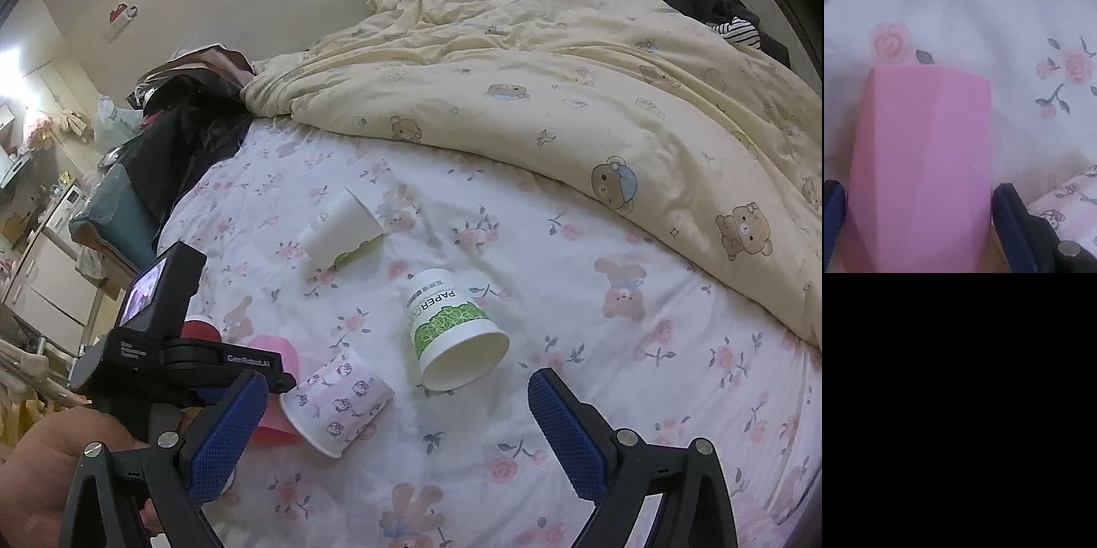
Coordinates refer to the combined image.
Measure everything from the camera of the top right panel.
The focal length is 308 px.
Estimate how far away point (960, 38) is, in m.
0.146
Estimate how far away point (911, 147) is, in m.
0.100
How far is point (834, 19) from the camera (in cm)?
14.0
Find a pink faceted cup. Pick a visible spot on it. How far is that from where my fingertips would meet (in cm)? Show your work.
Where the fingertips would meet: pixel (916, 190), depth ≈ 13.1 cm
Pink faceted cup: pixel (921, 194), depth ≈ 9.7 cm
Forward = object depth − fingertip depth = 9.7 − 13.1 = -3.4 cm
Right of the fingertips ≈ 0.2 cm
Down from the fingertips ≈ -0.7 cm
Straight-line distance = √(forward² + right² + down²) = √((-3.4)² + 0.2² + (-0.7)²) = 3.5 cm
